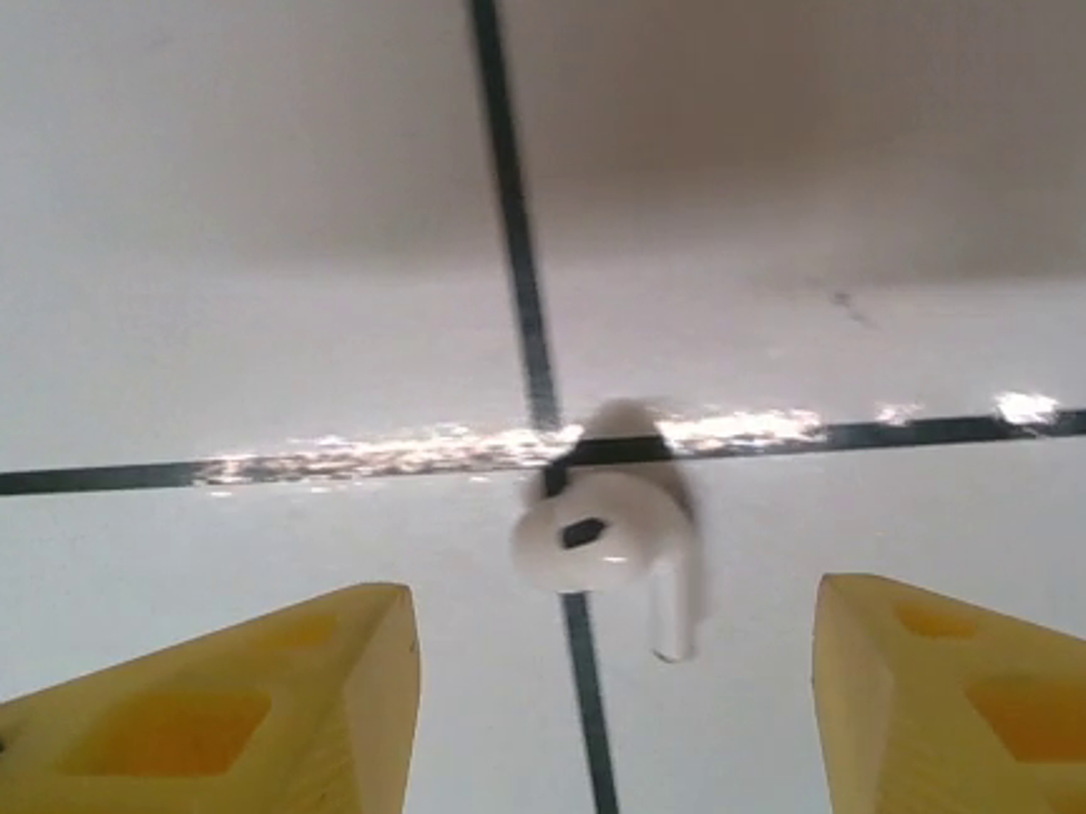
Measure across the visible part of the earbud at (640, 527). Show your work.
True size ≈ 1.5 cm
Edge pixels: (604, 590), (662, 490)
Apparent size = sqrt((662 - 604)^2 + (590 - 490)^2) = 116 px
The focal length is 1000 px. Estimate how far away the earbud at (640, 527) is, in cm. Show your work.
Depth = focal length * true size / apparent size = 1000 * 1.5 / 116 = 12.9 cm
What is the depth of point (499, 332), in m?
0.13
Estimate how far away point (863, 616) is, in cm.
7.9
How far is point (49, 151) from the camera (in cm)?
12.8
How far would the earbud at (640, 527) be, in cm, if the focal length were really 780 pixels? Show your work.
Depth = focal length * true size / apparent size = 780 * 1.5 / 116 = 10.1 cm
